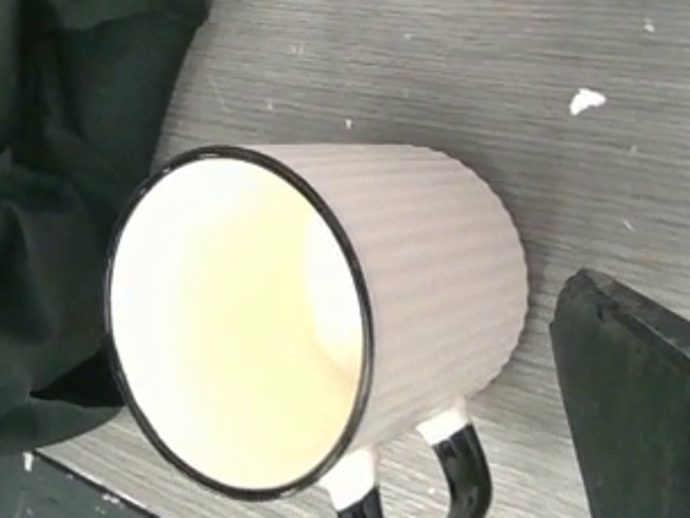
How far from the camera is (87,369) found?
0.371 metres

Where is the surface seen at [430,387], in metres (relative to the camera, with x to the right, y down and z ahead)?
(0.021, 0.032, 0.254)

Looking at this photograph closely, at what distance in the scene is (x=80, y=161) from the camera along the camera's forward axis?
1.225 ft

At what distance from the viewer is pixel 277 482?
24.7cm

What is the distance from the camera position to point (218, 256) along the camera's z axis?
0.284 m

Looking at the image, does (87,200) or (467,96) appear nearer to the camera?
(467,96)

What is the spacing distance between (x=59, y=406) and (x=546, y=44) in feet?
0.738

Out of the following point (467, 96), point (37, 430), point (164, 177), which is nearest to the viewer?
point (164, 177)

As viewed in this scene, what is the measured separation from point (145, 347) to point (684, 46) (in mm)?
169

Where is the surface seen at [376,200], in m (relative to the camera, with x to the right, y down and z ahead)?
(0.008, -0.015, 0.246)

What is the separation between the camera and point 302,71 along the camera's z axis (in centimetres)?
34.1

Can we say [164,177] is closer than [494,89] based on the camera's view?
Yes

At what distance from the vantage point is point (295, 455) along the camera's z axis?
0.263 meters

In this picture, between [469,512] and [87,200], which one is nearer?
[469,512]

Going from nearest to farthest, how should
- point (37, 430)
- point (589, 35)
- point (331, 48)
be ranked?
point (589, 35), point (331, 48), point (37, 430)

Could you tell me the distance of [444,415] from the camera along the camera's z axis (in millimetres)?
280

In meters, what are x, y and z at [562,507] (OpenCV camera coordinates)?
(0.065, 0.074, 0.306)

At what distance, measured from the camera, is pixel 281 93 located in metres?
0.346

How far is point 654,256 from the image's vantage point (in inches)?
11.07

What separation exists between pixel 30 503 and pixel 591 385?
0.373 m

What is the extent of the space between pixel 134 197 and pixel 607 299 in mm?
158
